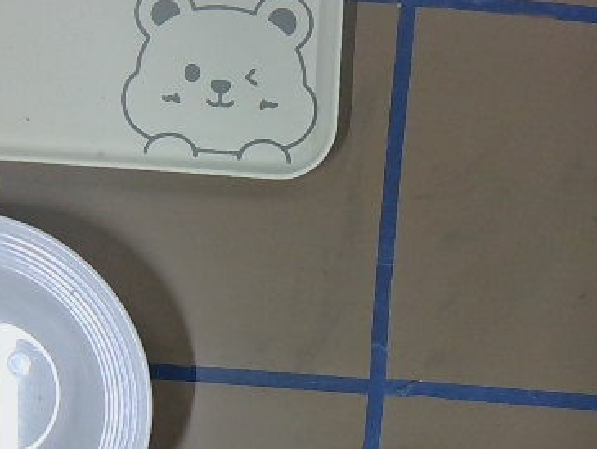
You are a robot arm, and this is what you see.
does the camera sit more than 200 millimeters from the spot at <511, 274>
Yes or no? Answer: Yes
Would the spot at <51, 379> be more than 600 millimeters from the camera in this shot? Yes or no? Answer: No
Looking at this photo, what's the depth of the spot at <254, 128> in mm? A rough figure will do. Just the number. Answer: 472
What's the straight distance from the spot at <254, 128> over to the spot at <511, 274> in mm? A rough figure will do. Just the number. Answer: 181
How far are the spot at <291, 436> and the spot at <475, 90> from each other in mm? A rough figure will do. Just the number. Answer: 242
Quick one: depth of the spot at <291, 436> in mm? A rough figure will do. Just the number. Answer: 472
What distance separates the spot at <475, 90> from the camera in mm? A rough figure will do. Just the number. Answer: 465
